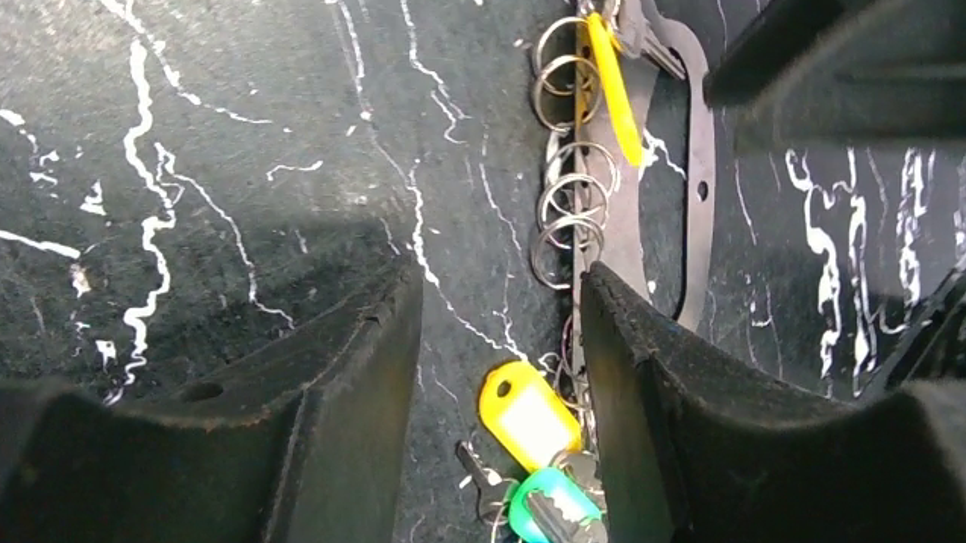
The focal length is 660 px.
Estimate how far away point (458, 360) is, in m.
0.184
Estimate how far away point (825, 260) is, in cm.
32.7
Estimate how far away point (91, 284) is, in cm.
12.6
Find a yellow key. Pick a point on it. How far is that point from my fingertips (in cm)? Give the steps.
Where the fingertips would meet: at (497, 271), depth ≈ 14.9 cm
Yellow key: at (598, 31), depth ≈ 19.7 cm
Ahead = object depth - fingertip depth = 19.7 - 14.9 = 4.8 cm
Right of the fingertips ≈ 2.9 cm
Down from the fingertips ≈ -6.6 cm
Straight-line distance = sqrt(ahead^2 + right^2 + down^2) = sqrt(4.8^2 + 2.9^2 + (-6.6)^2) = 8.7 cm
